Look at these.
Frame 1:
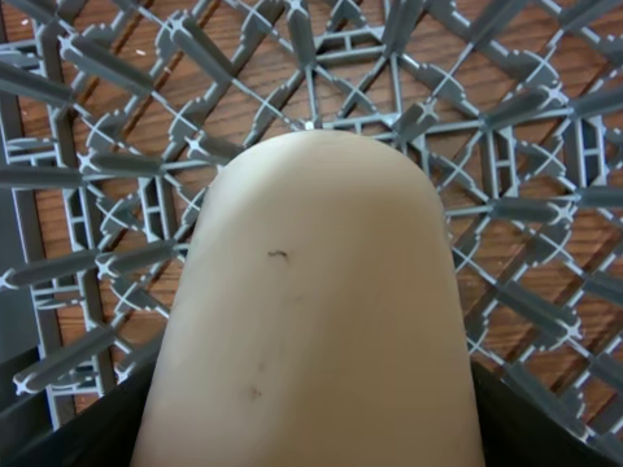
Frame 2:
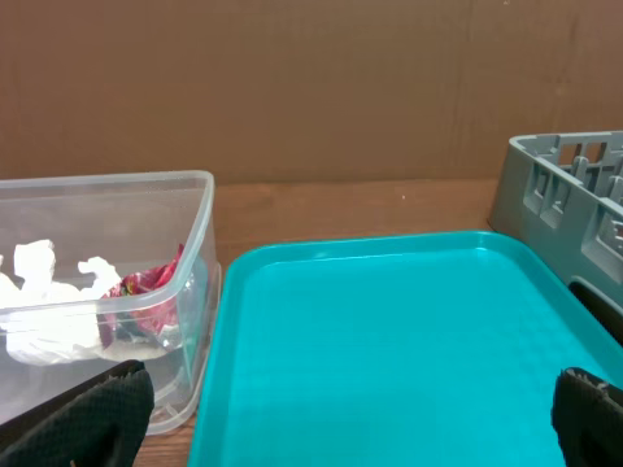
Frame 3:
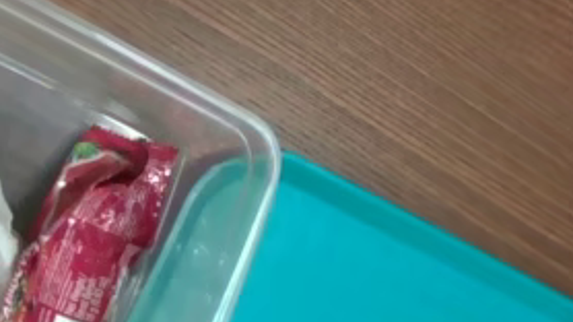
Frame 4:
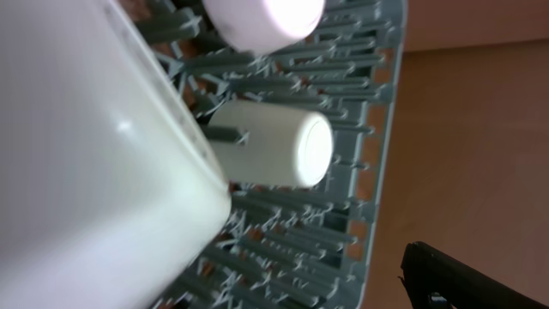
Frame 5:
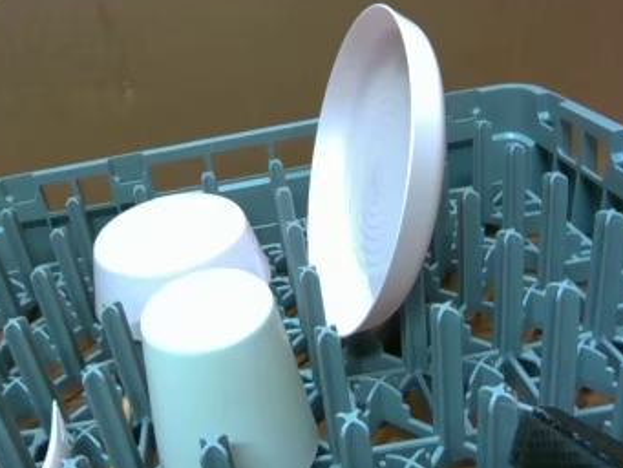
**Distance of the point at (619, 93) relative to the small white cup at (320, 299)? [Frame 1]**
About 241 millimeters

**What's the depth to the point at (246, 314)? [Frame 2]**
About 361 millimeters

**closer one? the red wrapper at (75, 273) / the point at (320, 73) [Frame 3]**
The red wrapper at (75, 273)

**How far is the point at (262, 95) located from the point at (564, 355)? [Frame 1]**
About 254 millimeters

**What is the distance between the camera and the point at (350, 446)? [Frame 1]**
About 61 millimeters

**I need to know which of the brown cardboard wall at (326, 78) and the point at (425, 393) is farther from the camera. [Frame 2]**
The brown cardboard wall at (326, 78)

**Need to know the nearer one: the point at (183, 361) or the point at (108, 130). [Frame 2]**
The point at (183, 361)

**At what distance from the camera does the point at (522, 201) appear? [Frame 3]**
About 433 millimeters

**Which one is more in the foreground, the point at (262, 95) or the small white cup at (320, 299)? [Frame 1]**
The small white cup at (320, 299)

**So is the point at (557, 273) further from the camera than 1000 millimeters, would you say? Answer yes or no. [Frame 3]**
No

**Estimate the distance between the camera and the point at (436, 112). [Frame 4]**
About 658 millimeters

